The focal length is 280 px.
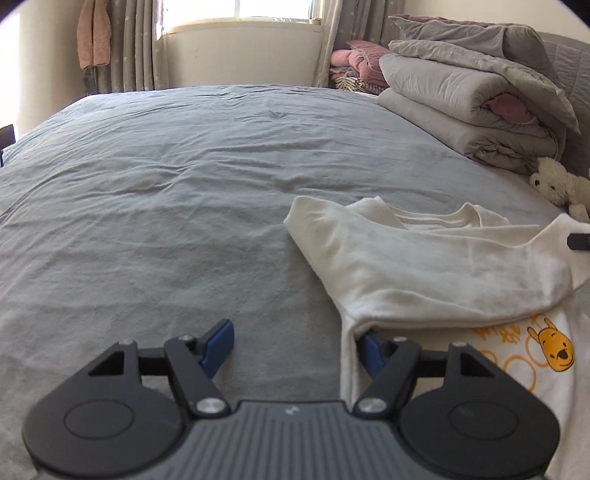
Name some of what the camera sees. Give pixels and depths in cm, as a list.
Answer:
- grey bedsheet [184,166]: 33.2 cm
- white T-shirt [423,258]: 18.2 cm

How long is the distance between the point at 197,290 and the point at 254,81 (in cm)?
227.4

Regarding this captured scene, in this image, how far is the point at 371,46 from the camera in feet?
4.577

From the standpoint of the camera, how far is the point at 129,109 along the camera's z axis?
2.317 feet

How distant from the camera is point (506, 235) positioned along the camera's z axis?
0.255 meters

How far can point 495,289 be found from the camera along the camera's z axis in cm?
18.3

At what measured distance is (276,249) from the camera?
22.1cm

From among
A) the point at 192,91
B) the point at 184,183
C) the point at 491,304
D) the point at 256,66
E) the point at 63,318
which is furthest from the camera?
the point at 256,66

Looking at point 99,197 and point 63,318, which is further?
point 99,197

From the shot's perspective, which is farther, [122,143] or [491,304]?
[122,143]

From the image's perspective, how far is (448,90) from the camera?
0.533 m

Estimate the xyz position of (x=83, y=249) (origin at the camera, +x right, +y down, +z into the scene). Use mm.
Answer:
(-188, -10, 199)

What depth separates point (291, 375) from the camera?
141 mm

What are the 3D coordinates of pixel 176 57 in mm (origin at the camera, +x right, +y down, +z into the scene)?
(-930, -1642, 1645)

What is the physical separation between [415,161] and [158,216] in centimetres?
42.2

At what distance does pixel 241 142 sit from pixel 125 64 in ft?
6.868

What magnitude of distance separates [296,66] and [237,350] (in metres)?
2.327

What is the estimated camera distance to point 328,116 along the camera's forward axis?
2.068 feet
